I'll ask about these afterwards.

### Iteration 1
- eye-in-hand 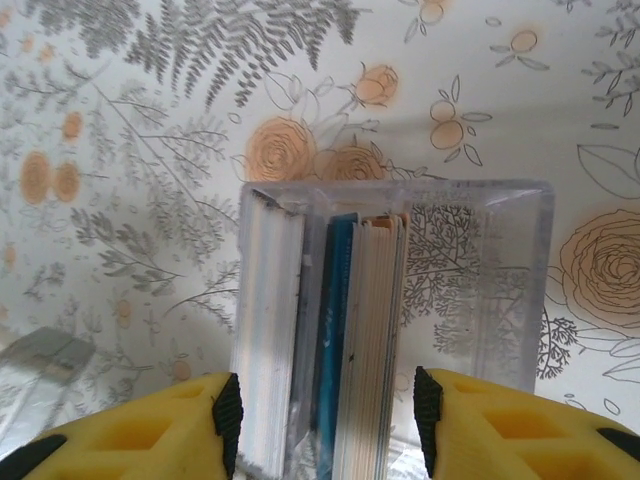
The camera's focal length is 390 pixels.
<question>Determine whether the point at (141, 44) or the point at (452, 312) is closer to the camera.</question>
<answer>the point at (452, 312)</answer>
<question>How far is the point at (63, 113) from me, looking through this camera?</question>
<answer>~27.5 centimeters</answer>

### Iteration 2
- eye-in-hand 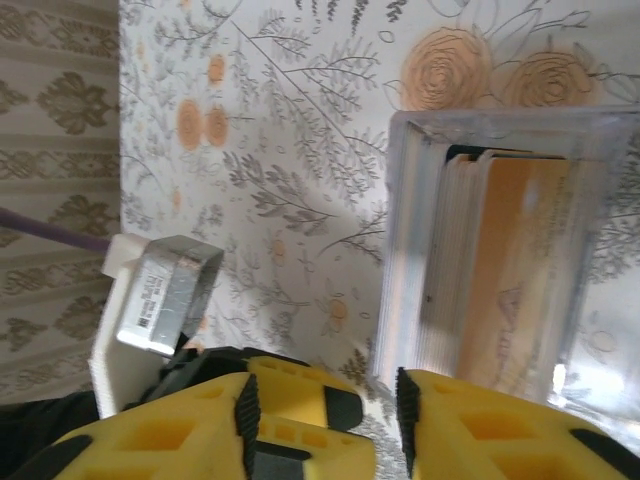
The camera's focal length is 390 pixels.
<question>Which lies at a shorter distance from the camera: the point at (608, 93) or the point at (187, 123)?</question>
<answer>the point at (608, 93)</answer>
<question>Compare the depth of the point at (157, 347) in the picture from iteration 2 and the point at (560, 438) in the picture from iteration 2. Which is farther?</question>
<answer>the point at (157, 347) in the picture from iteration 2</answer>
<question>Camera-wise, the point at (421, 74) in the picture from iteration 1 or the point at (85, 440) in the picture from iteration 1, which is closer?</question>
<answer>the point at (85, 440) in the picture from iteration 1</answer>
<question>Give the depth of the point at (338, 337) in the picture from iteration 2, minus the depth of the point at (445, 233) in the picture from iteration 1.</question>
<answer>7.1 centimeters</answer>
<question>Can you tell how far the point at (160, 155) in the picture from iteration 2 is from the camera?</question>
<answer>~35.1 centimeters</answer>
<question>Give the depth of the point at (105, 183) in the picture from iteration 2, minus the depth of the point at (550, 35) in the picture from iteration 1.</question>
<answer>35.5 centimeters</answer>
